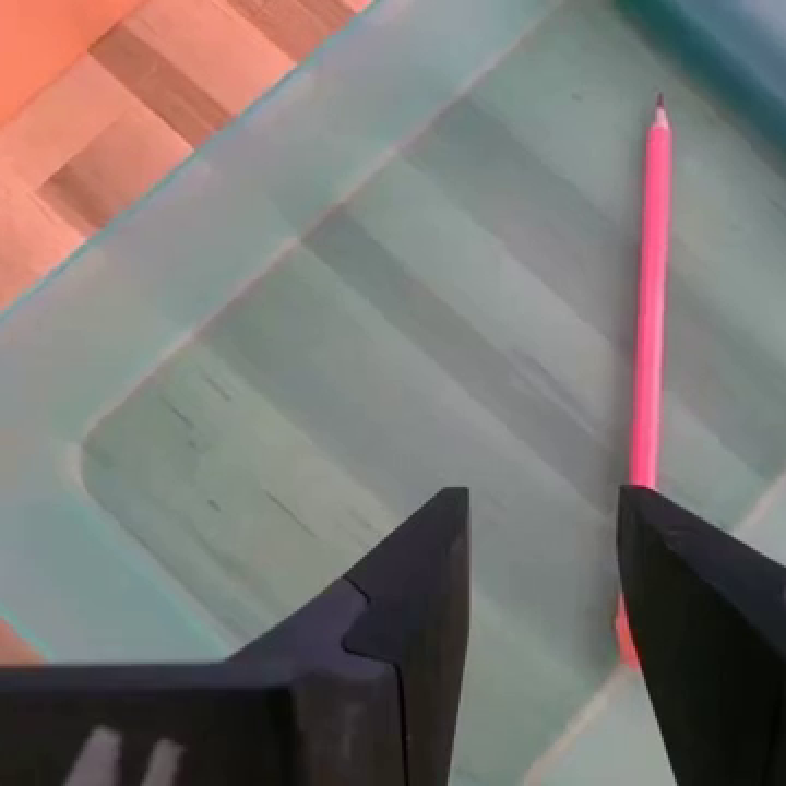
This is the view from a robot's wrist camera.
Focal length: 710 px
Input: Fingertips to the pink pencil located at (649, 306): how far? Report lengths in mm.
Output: Looks like 144 mm.
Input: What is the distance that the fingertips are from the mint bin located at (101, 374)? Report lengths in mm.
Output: About 167 mm straight-line.
